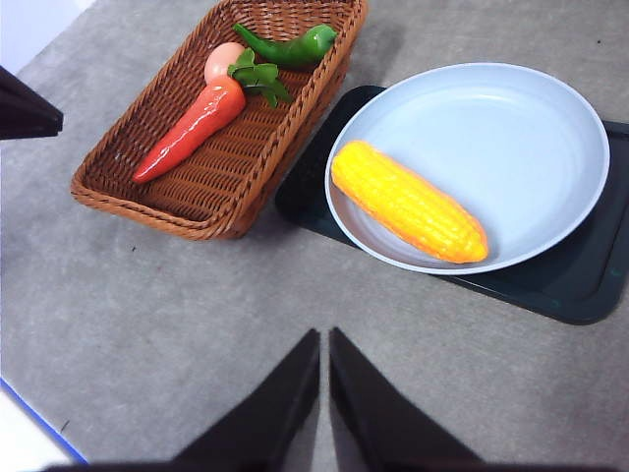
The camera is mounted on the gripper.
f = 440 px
**Question:** Swinging the camera to the right, is the light-blue plate seen at (503, 137) lost from view earlier or later than the middle of the current shot?
**Answer:** Later

**Question:** If the orange-yellow corn were turned to face toward the green pepper seen at (307, 49), which way would it face in the image, right or left?
**Answer:** Left

**Question:** To centre the orange-yellow corn in the frame, would a left or right pan of the camera help?
**Answer:** Right

**Question:** If a grasp were aimed at the exact centre of this view, on which side of the brown wicker basket seen at (212, 196) would the gripper close, left or right?
**Answer:** Right

**Question:** Suppose the planner flips the frame vertically. Which side, left or right, holds the brown wicker basket seen at (212, 196)?
**Answer:** Left

**Question:** In an upside-down mirrored copy of this picture, flipped only top to bottom, which half holds the part of the black tray seen at (571, 284): right or left?
**Answer:** Right

